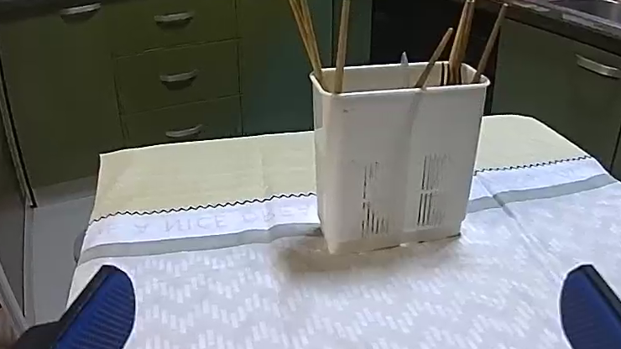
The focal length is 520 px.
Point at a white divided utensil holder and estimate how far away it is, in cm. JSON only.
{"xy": [395, 153], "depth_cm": 41.8}
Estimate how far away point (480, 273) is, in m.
0.427
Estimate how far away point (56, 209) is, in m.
1.686
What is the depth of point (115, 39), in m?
1.613
